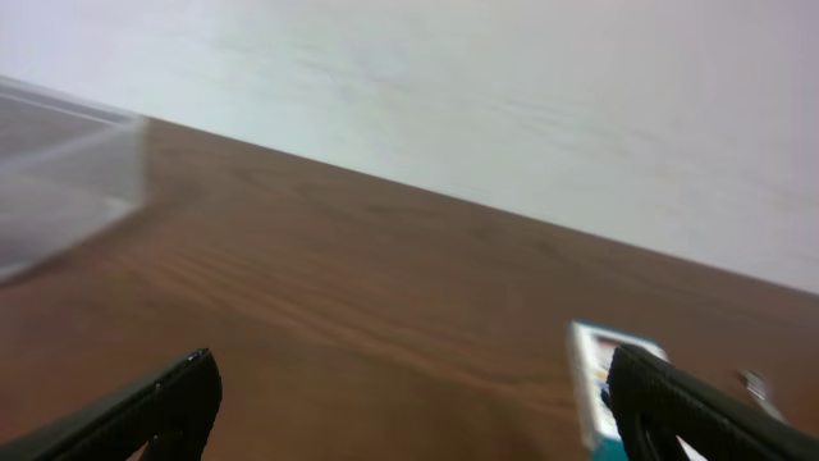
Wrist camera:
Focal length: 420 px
- Which direction, left or right, aligns the end effector with the container at pixel 72,172?
- Left
- Approach-axis distance from fingertips to the container at pixel 72,172, please.
- About 25 cm
